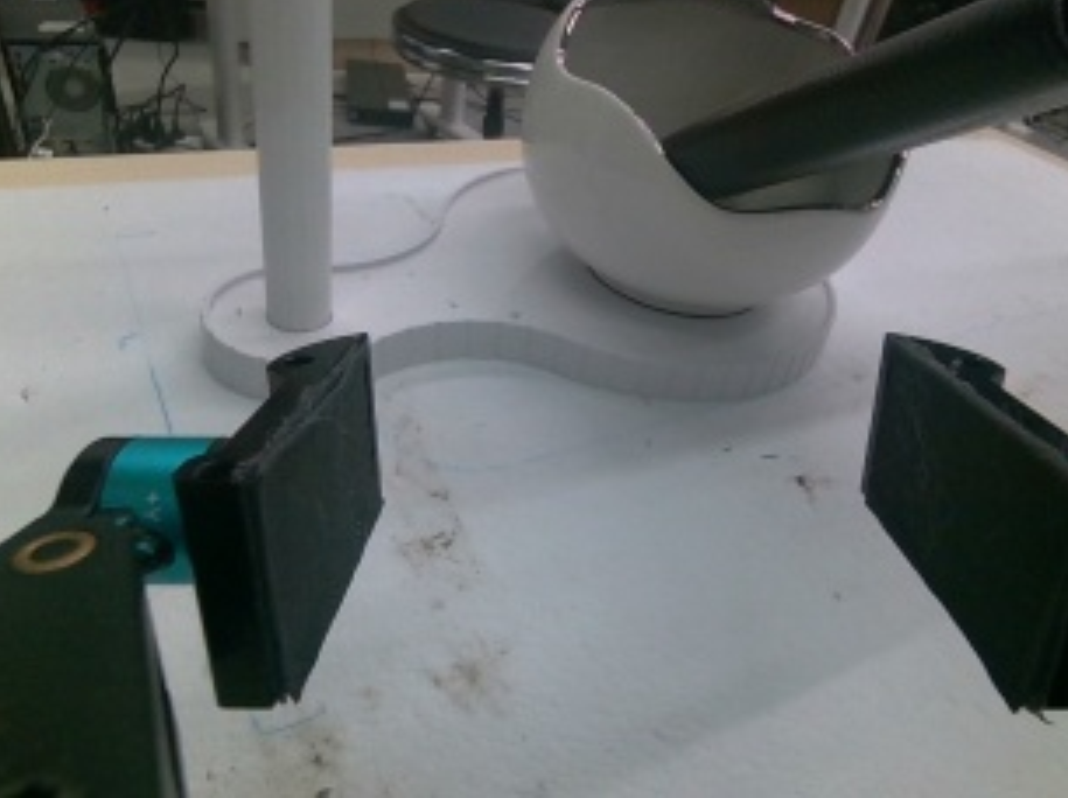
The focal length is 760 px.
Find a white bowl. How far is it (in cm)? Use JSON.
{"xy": [674, 43], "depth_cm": 29.6}
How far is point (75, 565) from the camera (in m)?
0.063
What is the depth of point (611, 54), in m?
0.291
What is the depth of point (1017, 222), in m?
0.478
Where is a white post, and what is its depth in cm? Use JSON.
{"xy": [292, 1], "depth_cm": 18.7}
